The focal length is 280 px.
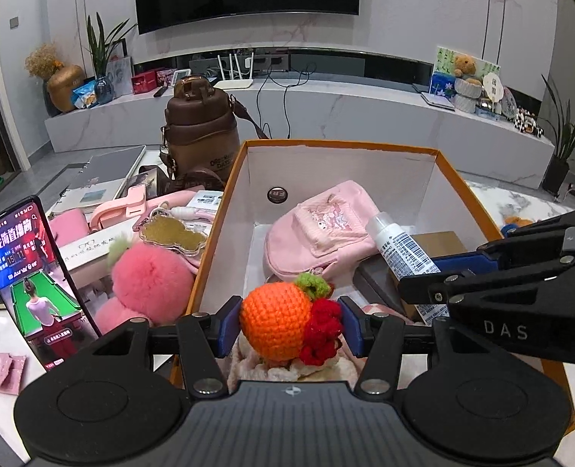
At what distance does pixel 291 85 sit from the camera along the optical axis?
1.26 meters

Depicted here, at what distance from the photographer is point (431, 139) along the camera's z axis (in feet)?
3.97

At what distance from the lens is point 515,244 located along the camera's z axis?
0.13m

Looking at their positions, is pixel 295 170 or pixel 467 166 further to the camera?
pixel 467 166

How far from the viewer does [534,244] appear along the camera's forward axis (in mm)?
119

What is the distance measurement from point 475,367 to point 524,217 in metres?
0.49

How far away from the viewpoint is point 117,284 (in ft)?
0.75

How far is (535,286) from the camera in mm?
72

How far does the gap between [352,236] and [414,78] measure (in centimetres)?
145.9

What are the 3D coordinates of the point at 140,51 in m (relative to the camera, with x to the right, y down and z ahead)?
(-0.943, -1.159, 1.368)

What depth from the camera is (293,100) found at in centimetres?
123.5

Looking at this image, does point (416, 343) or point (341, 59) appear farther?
point (341, 59)

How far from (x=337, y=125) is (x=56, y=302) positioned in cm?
131.7

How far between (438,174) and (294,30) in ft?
4.47

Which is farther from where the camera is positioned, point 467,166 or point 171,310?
point 467,166

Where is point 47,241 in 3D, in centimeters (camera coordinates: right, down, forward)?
(-17.8, 0.5, 15.5)

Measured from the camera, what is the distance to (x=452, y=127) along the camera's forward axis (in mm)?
1139

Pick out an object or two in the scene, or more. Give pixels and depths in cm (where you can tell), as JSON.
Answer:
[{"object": "brown bottle", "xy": [202, 128], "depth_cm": 35.1}, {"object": "orange-rimmed box", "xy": [341, 145], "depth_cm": 28.2}, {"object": "notebook", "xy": [101, 174], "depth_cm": 46.5}, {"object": "pink fluffy toy", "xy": [150, 274], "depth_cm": 22.6}, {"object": "lit phone", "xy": [30, 282]}, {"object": "orange crochet fruit", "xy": [278, 320], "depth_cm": 12.4}]
